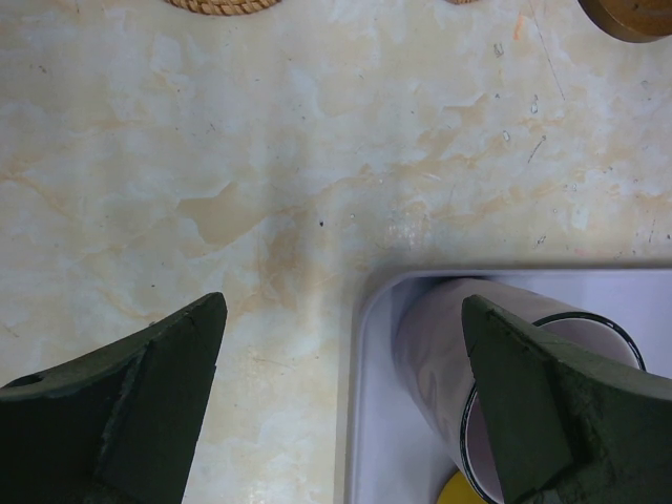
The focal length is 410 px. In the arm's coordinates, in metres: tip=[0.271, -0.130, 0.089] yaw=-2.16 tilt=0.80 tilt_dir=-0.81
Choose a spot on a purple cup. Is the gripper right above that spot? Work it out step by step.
Purple cup: at (440, 357)
Where the gripper would land: (315, 275)
Offset right in the picture ≈ 0.048 m
Offset up in the picture ≈ -0.030 m
Picture right, in the arm's axes = (cos(yaw), sin(yaw)) = (cos(-2.16), sin(-2.16)) = (-0.556, -0.831)
Picture up, in the arm's axes = (-sin(yaw), cos(yaw)) = (0.831, -0.556)
Move = offset right × picture right + offset up × picture up = 0.048 × (-0.556, -0.831) + (-0.030) × (0.831, -0.556) = (-0.052, -0.023) m
Goal = tip + move = (0.271, -0.130) + (-0.052, -0.023) = (0.219, -0.153) m
Length of the move = √((-0.052)² + (-0.023)²) = 0.057 m
Lined up (within 0.02 m)? 0.057 ≥ 0.02, so no
